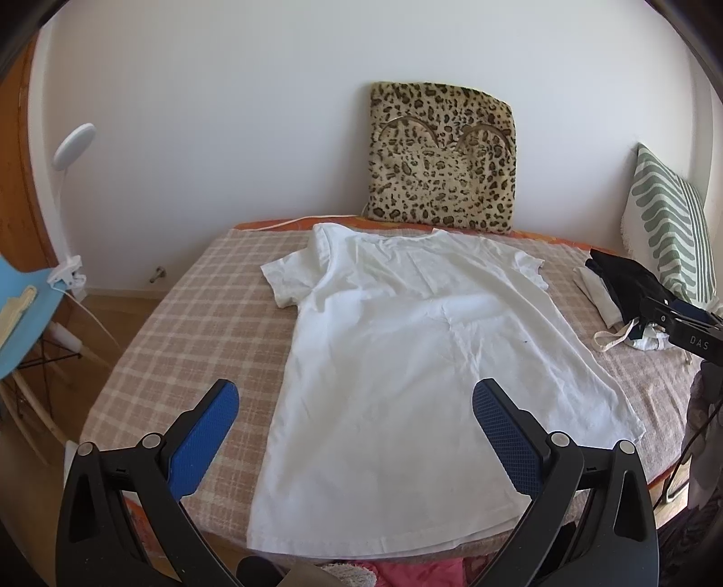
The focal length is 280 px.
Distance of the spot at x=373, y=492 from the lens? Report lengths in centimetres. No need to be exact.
17
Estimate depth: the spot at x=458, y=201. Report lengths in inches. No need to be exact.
22
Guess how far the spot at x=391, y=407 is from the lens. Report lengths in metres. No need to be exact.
0.24
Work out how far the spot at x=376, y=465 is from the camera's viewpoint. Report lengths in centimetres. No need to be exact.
19
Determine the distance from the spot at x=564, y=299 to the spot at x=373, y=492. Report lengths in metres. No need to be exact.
0.41
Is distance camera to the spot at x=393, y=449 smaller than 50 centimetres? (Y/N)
Y
